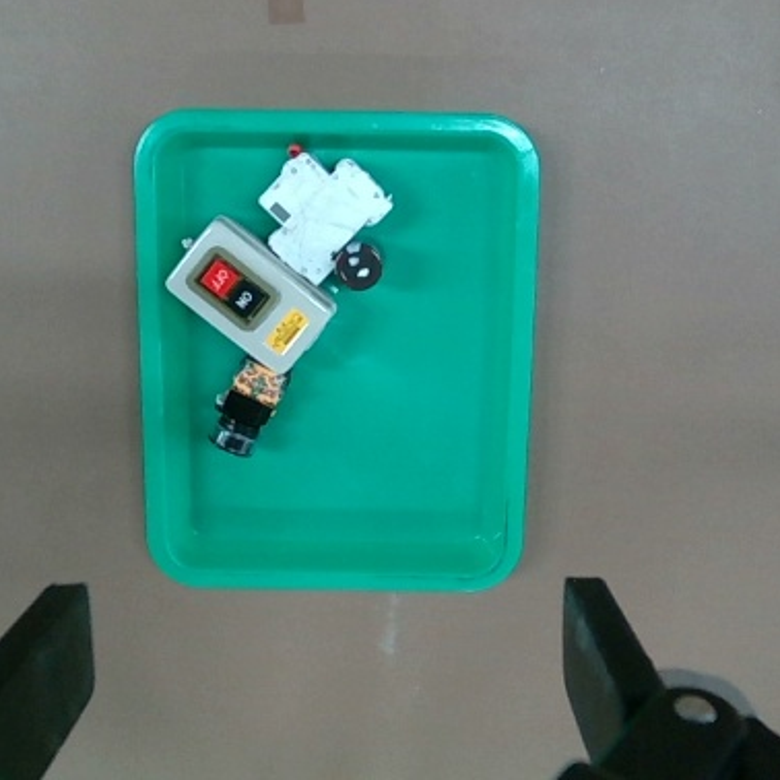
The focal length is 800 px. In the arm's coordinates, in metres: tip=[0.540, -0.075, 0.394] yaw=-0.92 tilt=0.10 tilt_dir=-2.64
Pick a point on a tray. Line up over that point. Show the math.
Tray: at (382, 481)
Spot straight below the gripper: (373, 291)
Gap right in the picture: about 0.003 m
Gap up in the picture: about -0.149 m
Picture right, in the arm's axes = (cos(yaw), sin(yaw)) = (cos(-0.92), sin(-0.92)) = (0.606, -0.796)
Picture up, in the arm's axes = (-sin(yaw), cos(yaw)) = (0.796, 0.606)
Move = gap right * picture right + gap up * picture up = 0.003 * (0.606, -0.796) + (-0.149) * (0.796, 0.606) = (-0.117, -0.093) m
New position = tip + move = (0.540, -0.075) + (-0.117, -0.093) = (0.423, -0.168) m
Length of the move = sqrt((-0.117)^2 + (-0.093)^2) = 0.149 m
Already lined up (within 0.02 m)? 0.149 >= 0.02, so no
